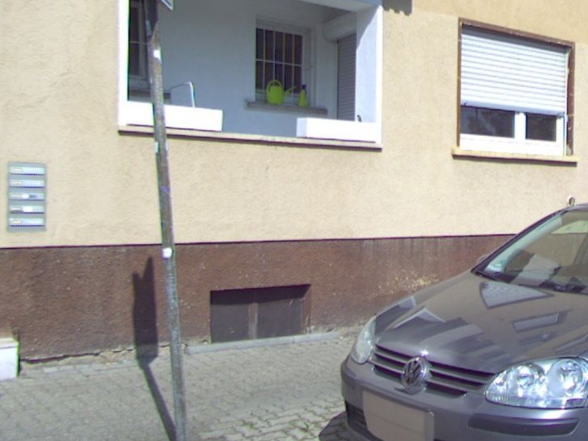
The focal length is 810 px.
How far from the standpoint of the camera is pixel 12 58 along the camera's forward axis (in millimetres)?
6240

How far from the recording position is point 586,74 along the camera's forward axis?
31.5ft

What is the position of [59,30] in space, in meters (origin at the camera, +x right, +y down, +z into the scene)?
(-1.72, -1.37, 6.40)

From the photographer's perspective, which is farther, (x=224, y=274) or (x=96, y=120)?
(x=224, y=274)

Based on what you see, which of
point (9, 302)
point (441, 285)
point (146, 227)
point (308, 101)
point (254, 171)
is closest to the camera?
point (441, 285)

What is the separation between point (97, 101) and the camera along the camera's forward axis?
6.55 m

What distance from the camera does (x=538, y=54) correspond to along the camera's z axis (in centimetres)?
927

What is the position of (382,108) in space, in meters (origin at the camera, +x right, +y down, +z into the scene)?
(0.88, -1.07, 7.99)

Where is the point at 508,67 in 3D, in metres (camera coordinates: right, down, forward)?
(2.47, -1.69, 9.01)

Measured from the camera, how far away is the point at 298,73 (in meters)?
9.18

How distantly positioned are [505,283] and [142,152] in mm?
3522

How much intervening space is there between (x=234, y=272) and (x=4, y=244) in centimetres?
183

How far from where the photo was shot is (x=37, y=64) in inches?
249

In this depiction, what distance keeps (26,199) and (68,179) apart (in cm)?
42

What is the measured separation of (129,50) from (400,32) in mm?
2775

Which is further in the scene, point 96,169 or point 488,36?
point 488,36

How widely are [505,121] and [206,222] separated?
4.10 metres

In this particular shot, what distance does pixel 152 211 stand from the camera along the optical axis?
6827mm

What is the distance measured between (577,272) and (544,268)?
0.92 ft

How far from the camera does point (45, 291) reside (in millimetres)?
6396

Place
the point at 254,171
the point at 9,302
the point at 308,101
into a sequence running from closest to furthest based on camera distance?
the point at 9,302, the point at 254,171, the point at 308,101

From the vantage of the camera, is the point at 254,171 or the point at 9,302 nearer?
the point at 9,302

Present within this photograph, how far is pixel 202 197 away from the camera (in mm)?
7027
